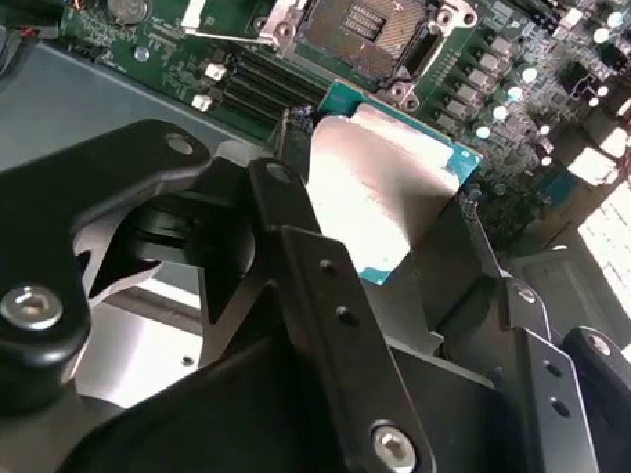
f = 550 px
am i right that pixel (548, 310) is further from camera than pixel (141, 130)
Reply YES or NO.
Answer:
YES
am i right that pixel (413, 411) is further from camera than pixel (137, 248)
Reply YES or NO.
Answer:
NO
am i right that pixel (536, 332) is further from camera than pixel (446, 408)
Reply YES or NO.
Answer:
YES
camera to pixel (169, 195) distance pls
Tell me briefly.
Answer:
The estimated depth of pixel (169, 195) from the camera is 0.100 meters.
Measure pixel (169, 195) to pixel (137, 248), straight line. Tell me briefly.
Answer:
Taking depth into account, pixel (169, 195) and pixel (137, 248) are 0.012 meters apart.
